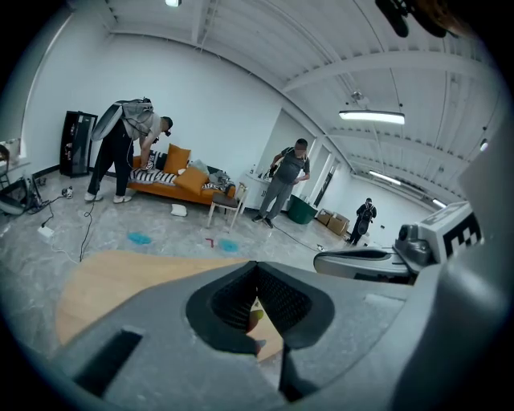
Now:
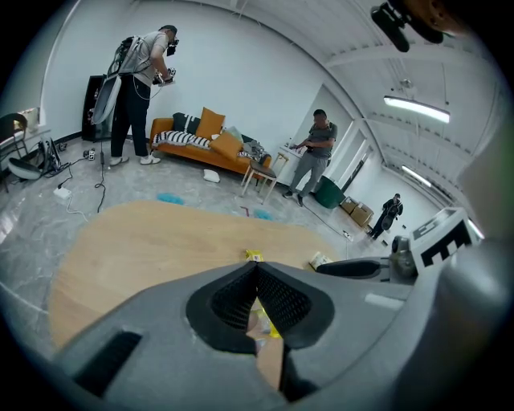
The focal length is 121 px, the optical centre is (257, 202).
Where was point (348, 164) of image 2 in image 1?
[317, 179]
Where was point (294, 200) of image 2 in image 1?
[264, 223]
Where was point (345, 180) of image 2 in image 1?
[316, 194]
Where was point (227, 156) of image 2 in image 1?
[192, 191]
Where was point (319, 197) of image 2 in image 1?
[291, 215]
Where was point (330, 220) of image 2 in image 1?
[303, 236]
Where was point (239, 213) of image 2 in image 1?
[204, 245]
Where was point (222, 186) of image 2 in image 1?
[189, 219]
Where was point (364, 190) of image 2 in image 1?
[336, 200]
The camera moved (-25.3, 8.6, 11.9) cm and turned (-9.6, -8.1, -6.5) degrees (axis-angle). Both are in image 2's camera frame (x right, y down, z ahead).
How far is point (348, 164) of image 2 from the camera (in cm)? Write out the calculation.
Match in image 1: (317, 179)
Lens distortion: too large to triangulate
Depth by eye ~ 340.8 cm
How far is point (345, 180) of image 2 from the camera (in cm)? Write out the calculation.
Match in image 1: (316, 194)
Lens distortion: too large to triangulate
Depth by eye ~ 357.1 cm
